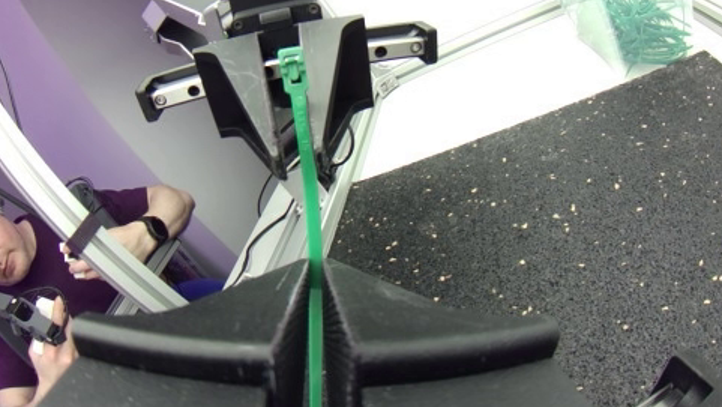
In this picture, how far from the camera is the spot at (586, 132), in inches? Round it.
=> That's 12in.
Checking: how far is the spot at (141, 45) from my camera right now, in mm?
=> It's roughly 1222mm from the lens.
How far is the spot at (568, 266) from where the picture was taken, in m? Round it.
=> Roughly 0.24m.
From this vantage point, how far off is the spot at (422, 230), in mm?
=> Approximately 370mm.
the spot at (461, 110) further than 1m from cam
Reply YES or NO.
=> NO
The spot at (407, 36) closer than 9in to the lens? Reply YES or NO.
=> YES
